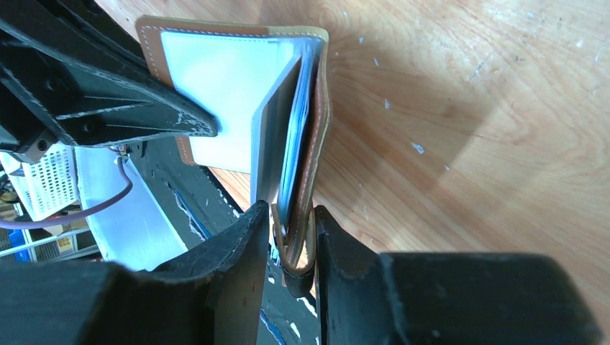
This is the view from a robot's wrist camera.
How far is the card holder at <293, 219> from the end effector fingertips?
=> roughly 24 mm
